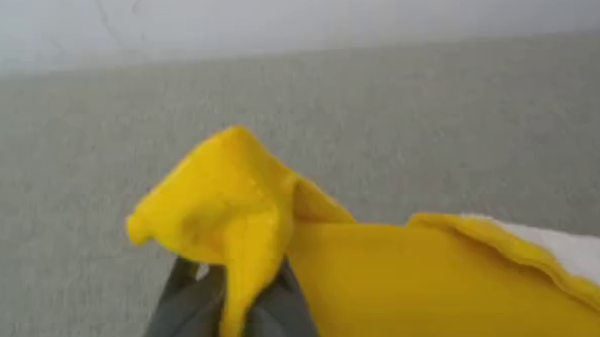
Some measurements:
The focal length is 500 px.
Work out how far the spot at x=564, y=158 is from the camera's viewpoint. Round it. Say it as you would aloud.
Twenty-eight centimetres.

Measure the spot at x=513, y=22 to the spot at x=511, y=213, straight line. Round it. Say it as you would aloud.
Thirty-five centimetres.

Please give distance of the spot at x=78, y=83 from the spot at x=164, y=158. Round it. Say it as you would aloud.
Thirteen centimetres.

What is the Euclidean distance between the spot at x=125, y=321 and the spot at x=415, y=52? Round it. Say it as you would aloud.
Twenty-eight centimetres.

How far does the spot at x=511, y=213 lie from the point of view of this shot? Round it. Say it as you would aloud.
Twenty-five centimetres.

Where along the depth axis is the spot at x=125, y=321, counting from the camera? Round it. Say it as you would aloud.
Twenty-one centimetres.

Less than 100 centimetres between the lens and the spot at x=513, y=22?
Yes.

